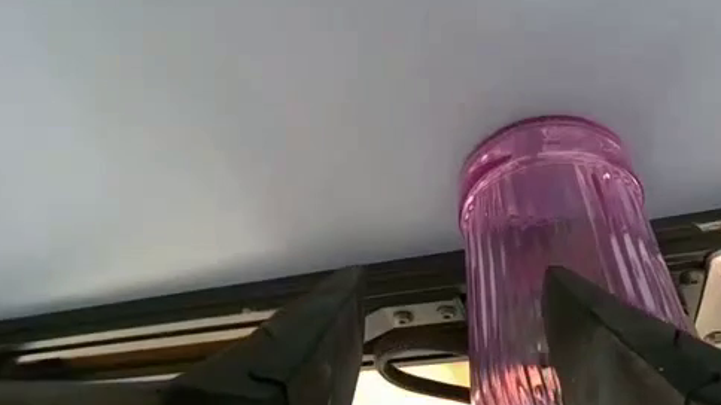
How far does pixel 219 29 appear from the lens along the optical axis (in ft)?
0.490

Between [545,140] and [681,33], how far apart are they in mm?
48

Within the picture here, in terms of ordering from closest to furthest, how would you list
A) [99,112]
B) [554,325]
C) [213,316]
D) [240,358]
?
1. [240,358]
2. [554,325]
3. [99,112]
4. [213,316]

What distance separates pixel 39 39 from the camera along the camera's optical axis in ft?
0.525

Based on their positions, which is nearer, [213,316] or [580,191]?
[580,191]

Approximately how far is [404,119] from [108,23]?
94mm

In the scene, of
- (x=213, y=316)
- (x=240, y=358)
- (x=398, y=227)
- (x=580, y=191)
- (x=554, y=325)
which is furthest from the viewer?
(x=213, y=316)

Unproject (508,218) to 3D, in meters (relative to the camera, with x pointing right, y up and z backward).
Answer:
(0.046, -0.005, -0.146)

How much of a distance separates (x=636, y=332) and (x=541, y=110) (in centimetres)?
10.0

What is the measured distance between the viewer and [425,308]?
20.7 centimetres

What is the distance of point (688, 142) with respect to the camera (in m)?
0.154

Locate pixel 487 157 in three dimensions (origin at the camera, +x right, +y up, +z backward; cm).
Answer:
(4.4, 1.6, -16.2)

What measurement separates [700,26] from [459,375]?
0.190 metres

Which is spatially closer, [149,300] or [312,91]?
[312,91]

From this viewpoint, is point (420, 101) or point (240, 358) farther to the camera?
point (420, 101)

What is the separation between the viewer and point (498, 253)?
0.466ft

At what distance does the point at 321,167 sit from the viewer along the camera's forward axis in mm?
185

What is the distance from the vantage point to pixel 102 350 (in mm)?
282

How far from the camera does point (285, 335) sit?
0.073 m

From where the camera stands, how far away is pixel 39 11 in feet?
0.501

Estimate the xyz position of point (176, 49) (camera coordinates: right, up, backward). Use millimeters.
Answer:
(-57, 47, -156)

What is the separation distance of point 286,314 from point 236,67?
102 millimetres
